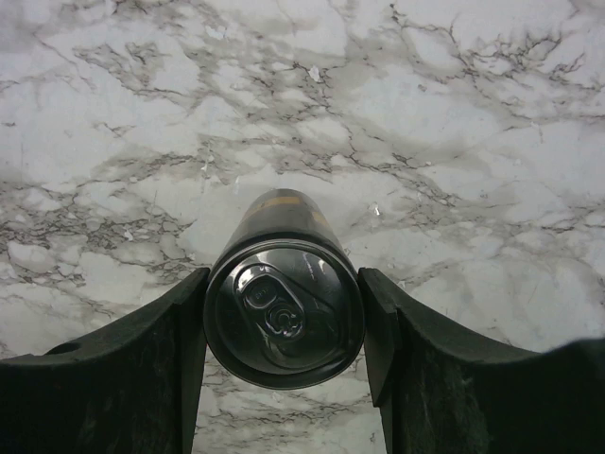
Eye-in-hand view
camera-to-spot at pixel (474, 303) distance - 334 mm
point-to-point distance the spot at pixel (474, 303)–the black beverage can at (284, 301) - 267 mm
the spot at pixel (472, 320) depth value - 336 mm
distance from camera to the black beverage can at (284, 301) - 125 mm
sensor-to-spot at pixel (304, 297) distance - 126 mm
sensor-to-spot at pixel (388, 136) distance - 313 mm
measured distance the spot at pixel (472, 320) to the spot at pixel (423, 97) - 202 mm
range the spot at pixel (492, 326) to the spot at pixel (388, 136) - 196 mm
